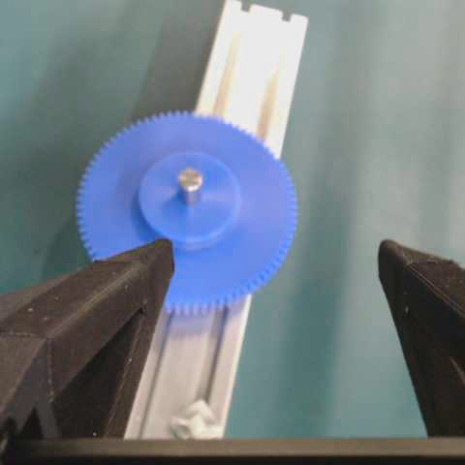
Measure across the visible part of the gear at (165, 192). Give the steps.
True size ~ 12.7 cm
Opposite edges: (101, 148), (277, 269)
Size in the image = sqrt((277 - 101)**2 + (269 - 148)**2) = 214 px
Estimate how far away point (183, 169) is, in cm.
35.6
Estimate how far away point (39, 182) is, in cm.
40.0
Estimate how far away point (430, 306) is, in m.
0.129
